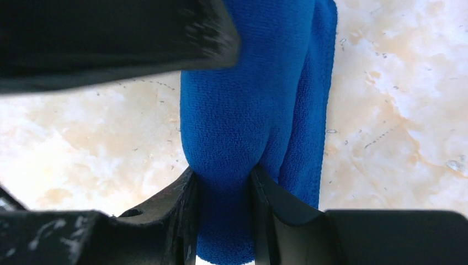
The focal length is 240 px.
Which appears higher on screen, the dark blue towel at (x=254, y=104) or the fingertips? the dark blue towel at (x=254, y=104)
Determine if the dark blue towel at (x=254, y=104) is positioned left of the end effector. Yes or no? no
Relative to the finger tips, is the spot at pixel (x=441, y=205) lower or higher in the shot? lower
